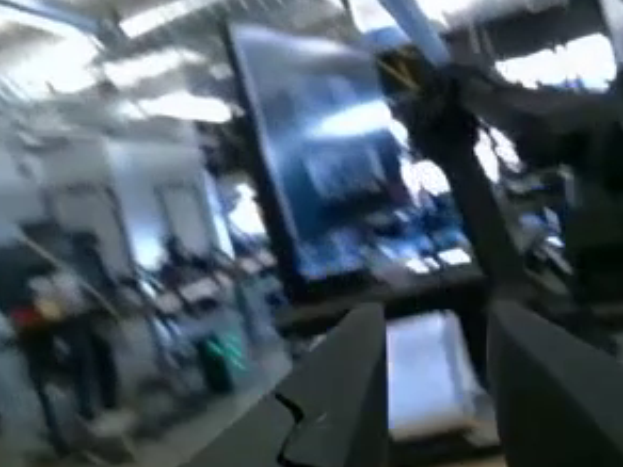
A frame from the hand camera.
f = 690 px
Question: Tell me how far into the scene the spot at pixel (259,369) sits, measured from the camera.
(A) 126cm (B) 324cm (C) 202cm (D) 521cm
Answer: (D) 521cm

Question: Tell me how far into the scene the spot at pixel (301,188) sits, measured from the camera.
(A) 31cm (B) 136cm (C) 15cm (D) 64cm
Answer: (B) 136cm

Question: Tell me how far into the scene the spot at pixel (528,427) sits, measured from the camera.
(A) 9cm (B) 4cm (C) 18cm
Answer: (A) 9cm

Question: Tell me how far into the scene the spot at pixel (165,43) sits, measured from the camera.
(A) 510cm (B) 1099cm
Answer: (A) 510cm

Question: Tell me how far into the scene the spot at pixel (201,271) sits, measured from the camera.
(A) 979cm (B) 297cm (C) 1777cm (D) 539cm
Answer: (D) 539cm

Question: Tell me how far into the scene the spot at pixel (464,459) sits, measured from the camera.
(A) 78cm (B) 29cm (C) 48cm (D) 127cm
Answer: (A) 78cm

